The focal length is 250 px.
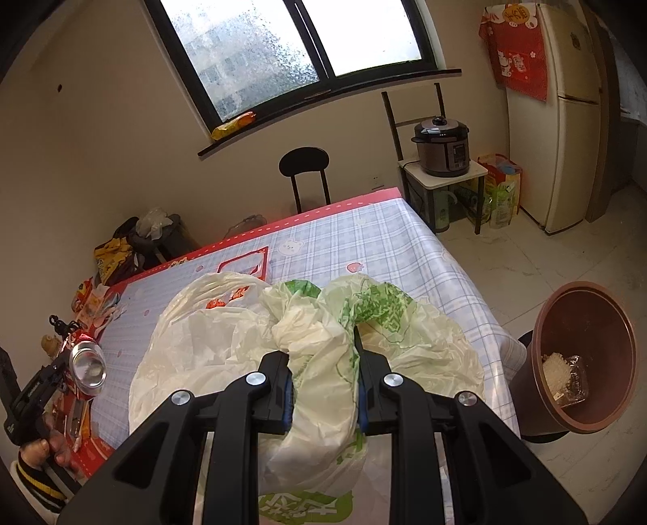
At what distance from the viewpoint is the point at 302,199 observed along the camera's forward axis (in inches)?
57.31

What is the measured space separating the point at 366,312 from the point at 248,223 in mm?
1427

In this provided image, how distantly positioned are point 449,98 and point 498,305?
46.82 inches

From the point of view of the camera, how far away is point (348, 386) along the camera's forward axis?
0.088 m

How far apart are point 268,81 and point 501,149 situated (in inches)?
62.03

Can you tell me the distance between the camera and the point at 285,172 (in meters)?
1.070

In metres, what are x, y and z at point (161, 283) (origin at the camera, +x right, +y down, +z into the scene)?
(-0.525, 0.047, 0.691)

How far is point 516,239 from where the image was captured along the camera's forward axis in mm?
1154

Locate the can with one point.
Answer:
(84,365)

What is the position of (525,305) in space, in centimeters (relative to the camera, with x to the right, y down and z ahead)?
(98.3, 17.6, 89.5)

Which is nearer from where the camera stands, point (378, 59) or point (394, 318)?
point (394, 318)

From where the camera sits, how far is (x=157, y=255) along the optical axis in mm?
1262

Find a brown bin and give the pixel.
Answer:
[582, 359]

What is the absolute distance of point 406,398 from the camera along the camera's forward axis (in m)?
0.067

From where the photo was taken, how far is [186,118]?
1.033m

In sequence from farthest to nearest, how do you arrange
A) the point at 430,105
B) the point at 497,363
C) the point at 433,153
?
the point at 430,105
the point at 433,153
the point at 497,363

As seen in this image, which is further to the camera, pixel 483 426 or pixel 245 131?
pixel 245 131

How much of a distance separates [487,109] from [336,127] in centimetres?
101.9

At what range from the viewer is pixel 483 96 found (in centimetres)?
102.5
